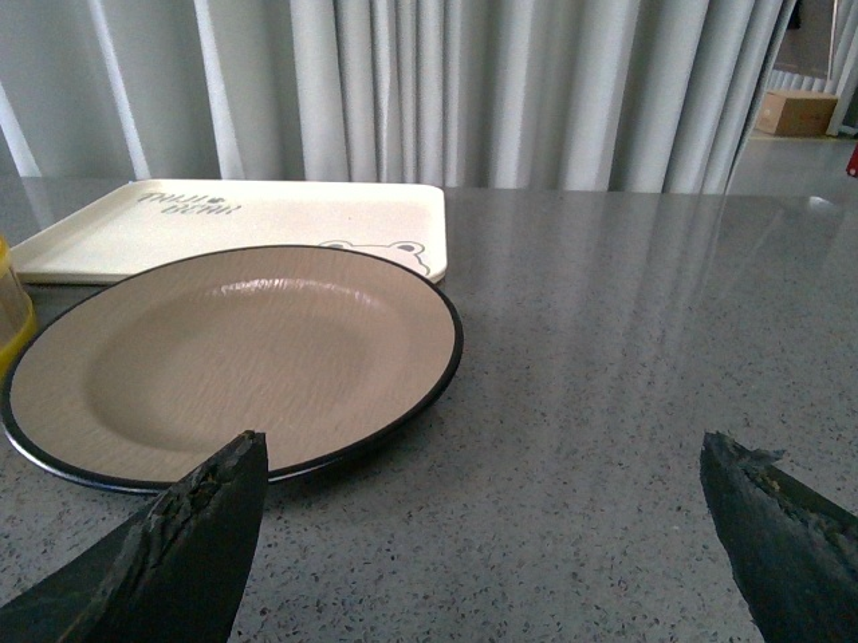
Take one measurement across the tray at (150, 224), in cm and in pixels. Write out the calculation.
Physical span ≈ 39.0 cm
Edge pixels: (40, 232), (444, 230)
Apparent span = √((444 − 40)² + (232 − 230)²) = 404 px
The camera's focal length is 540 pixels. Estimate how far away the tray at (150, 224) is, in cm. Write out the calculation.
Distance = focal length × physical span ÷ apparent span = 540 × 39.0 ÷ 404 = 52.1 cm
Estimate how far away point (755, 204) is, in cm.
67.0
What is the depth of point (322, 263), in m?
0.37
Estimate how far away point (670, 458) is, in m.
0.28
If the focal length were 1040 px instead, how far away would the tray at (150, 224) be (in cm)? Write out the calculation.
Distance = focal length × physical span ÷ apparent span = 1040 × 39.0 ÷ 404 = 100.4 cm
